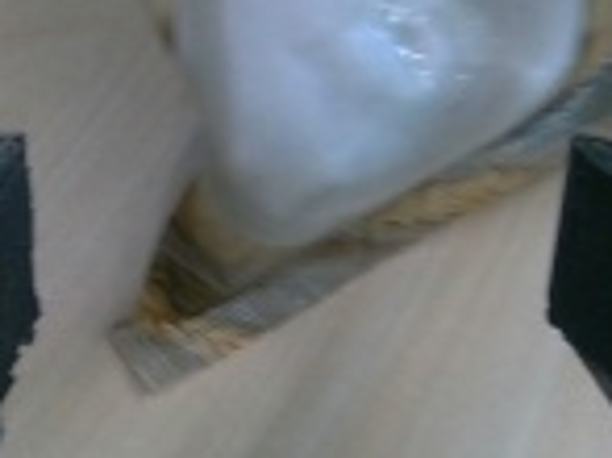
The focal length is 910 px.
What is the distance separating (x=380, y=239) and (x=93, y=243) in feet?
0.20

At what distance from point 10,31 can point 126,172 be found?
0.173 feet

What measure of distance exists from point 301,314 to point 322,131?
52 millimetres

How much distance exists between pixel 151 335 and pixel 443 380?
5.7 centimetres

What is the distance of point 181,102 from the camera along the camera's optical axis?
20.9cm

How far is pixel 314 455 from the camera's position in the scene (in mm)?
167

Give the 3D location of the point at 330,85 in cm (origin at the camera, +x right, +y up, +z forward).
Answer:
(0.4, 2.3, 14.1)

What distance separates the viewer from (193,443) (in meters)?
0.16

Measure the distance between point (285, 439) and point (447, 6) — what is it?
82mm

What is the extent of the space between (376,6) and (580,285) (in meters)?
0.06

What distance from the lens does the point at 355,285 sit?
189mm

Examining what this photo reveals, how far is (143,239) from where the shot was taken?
0.613ft

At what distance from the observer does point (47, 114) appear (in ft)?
0.66

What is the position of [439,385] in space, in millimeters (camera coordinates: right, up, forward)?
(25, -29, 180)

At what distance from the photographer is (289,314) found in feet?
0.60

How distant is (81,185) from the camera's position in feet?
0.63

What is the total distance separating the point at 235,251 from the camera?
18.4 centimetres

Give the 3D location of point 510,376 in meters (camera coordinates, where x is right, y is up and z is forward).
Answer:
(0.039, -0.028, 0.183)
